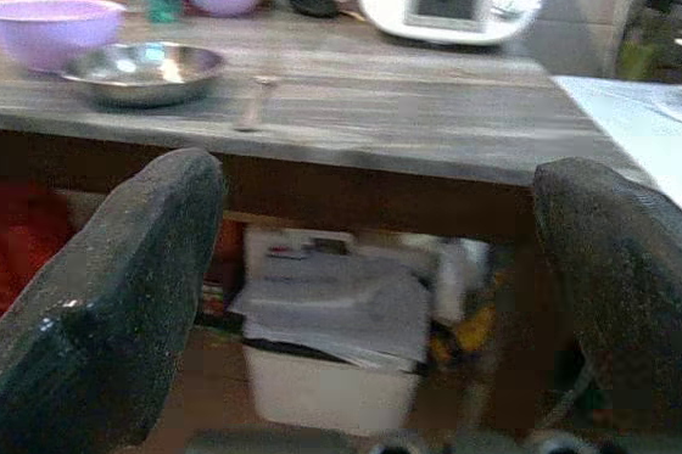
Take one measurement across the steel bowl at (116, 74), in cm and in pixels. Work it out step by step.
Actual span ≈ 14.0 cm
Edge pixels: (61, 74), (218, 74)
Span in the image = 218 − 61 = 157 px
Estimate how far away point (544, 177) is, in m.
0.10
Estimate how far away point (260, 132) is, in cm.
41.7
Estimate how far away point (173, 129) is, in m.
0.41
